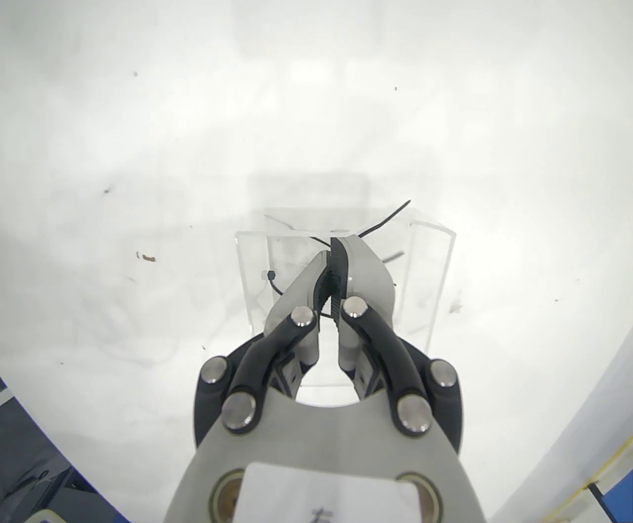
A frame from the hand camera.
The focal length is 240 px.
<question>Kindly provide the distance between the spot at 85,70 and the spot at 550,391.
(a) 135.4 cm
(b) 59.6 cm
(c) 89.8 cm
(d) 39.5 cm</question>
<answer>d</answer>
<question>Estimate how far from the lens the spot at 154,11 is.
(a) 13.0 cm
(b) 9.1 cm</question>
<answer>b</answer>
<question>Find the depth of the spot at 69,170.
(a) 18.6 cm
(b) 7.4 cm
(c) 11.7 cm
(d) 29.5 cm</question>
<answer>c</answer>
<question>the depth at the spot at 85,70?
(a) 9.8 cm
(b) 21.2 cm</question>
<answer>a</answer>
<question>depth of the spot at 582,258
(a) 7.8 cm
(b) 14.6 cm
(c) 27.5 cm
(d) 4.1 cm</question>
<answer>b</answer>
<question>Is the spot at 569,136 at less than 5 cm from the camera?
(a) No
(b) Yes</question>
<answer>a</answer>
